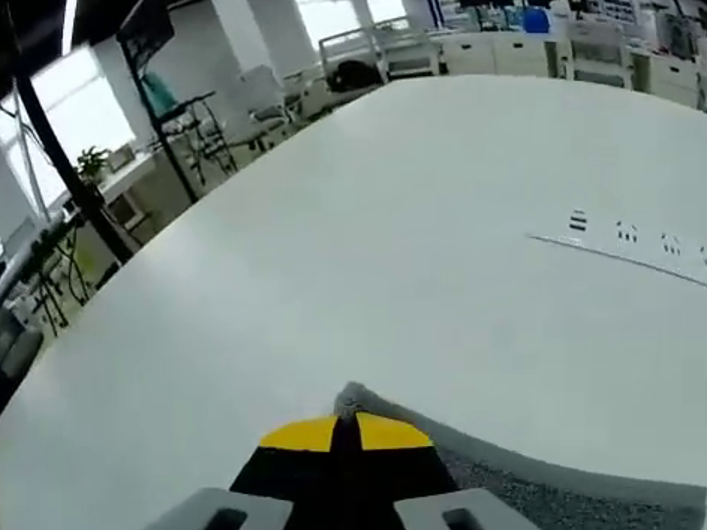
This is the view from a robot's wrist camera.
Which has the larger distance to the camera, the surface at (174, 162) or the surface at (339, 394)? the surface at (174, 162)
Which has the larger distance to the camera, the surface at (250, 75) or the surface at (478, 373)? the surface at (250, 75)
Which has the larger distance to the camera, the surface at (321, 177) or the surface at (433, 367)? the surface at (321, 177)
